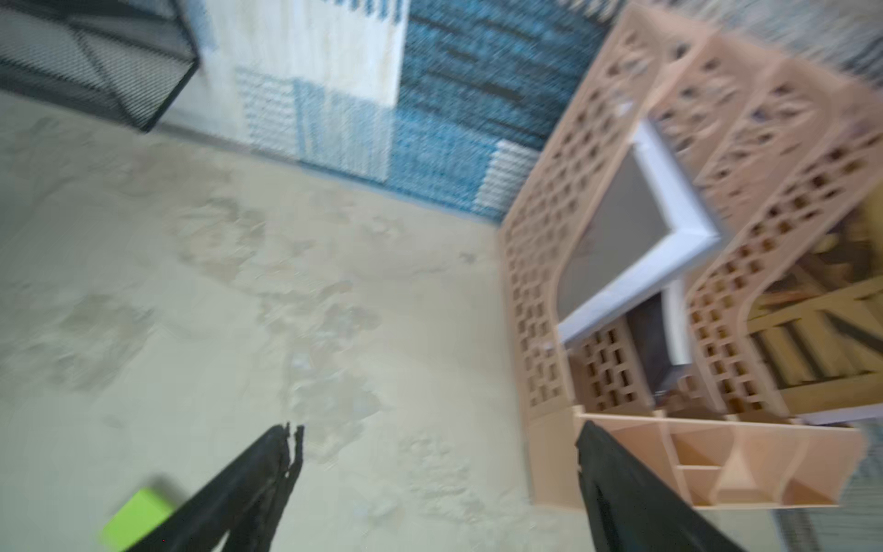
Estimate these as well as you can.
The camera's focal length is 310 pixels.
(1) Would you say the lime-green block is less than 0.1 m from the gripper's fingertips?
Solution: nope
